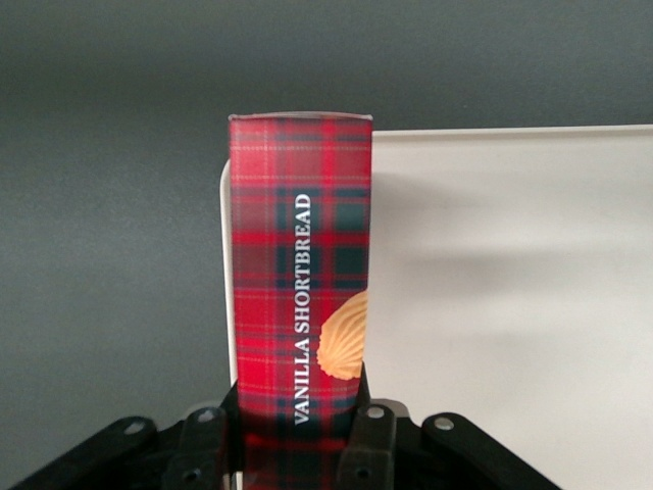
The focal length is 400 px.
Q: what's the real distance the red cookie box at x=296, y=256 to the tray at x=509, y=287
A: Around 20 cm, point to point.
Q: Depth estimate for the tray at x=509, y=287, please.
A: Close to 26 cm.
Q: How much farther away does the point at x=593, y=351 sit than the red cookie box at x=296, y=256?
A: 16 cm more distance.
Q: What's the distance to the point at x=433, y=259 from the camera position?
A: Roughly 26 cm.
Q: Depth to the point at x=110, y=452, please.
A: About 10 cm from the camera.
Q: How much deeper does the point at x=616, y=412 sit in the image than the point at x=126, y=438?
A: 17 cm more distance.
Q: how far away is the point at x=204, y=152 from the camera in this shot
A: 25 cm from the camera.
